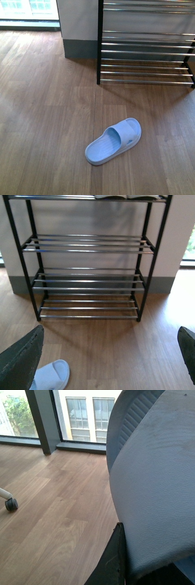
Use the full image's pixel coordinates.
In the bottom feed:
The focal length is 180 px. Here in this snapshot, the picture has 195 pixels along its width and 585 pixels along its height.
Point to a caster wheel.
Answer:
(11, 504)

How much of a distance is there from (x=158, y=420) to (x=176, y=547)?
0.204 feet

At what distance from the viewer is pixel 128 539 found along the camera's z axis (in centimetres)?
7.3

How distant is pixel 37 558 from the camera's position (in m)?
0.64

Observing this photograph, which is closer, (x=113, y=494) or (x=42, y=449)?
(x=113, y=494)

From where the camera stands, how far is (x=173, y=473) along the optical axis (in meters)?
0.07

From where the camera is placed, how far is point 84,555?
62.2cm

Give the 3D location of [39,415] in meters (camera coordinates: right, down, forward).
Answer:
(-0.333, -0.418, 1.070)

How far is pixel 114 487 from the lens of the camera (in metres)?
0.11

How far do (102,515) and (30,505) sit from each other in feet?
1.16

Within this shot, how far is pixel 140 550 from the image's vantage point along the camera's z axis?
0.07 m

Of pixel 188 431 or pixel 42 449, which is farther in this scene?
pixel 42 449

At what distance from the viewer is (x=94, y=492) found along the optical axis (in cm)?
90.7

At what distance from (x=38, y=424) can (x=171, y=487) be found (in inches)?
46.90

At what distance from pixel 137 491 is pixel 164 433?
0.097 ft

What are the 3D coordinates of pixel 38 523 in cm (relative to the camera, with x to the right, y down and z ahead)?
(-24.9, 15.2, 77.9)

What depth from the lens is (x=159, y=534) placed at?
6.3 cm

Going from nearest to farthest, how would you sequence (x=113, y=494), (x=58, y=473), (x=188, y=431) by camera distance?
(x=188, y=431) < (x=113, y=494) < (x=58, y=473)
